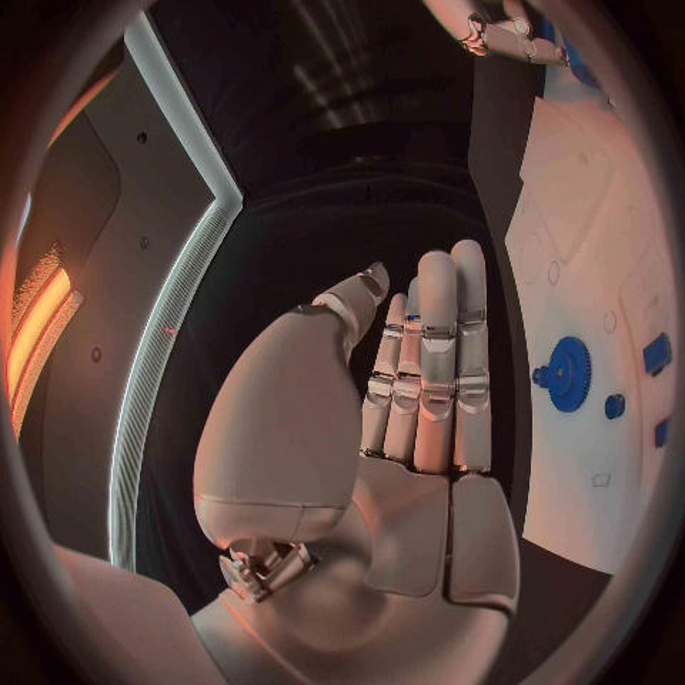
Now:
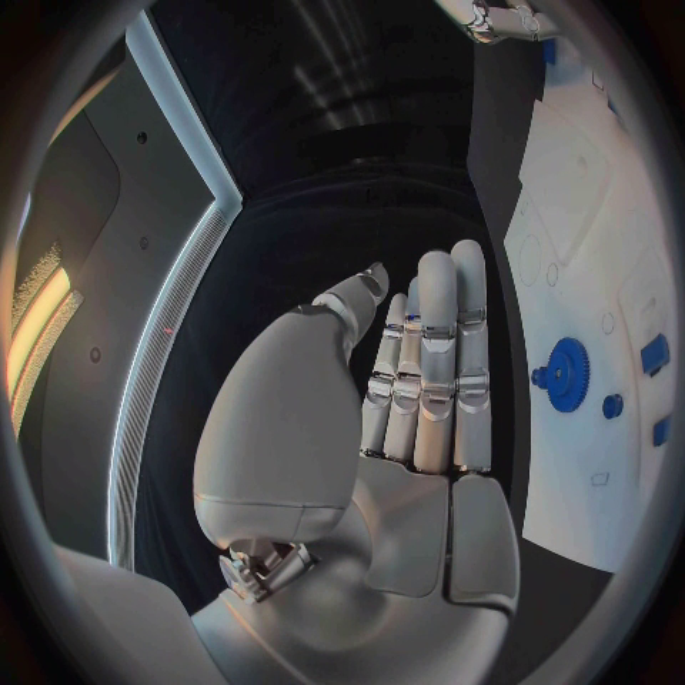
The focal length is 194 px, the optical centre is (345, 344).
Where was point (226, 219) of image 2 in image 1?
[226, 218]
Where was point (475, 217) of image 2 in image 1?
[476, 214]
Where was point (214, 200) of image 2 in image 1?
[215, 199]
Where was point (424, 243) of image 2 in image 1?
[424, 241]
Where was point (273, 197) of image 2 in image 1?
[273, 196]
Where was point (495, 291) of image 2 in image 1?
[496, 290]
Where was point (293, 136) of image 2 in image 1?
[292, 135]
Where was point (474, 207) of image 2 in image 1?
[475, 205]
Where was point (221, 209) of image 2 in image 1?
[222, 208]
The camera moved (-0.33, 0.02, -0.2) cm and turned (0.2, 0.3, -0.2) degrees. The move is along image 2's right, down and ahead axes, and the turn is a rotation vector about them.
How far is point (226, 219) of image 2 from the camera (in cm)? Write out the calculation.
In image 1: (226, 218)
Lens distortion: too large to triangulate
Depth ≈ 120.3 cm
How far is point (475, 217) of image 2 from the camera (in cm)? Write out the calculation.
In image 1: (476, 214)
Lens distortion: too large to triangulate
Depth ≈ 55.8 cm
